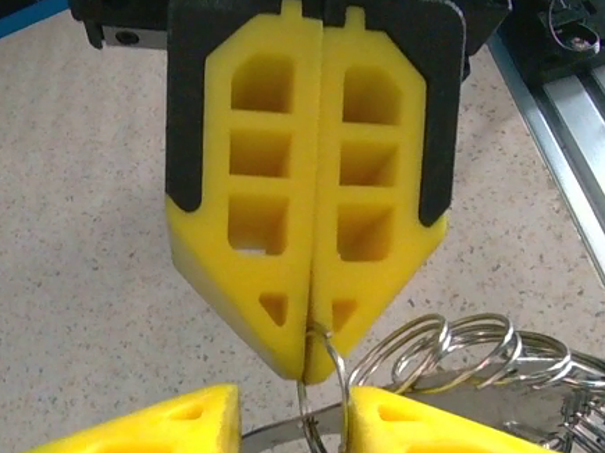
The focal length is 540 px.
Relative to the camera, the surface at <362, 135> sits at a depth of 9 cm.
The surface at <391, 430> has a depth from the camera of 7 cm.
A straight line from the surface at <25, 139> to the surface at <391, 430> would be 55 cm long.
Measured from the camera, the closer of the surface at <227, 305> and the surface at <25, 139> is the surface at <227, 305>.
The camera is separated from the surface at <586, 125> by 33 cm.
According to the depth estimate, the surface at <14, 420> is 36 cm from the camera.
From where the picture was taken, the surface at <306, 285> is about 9 cm away.
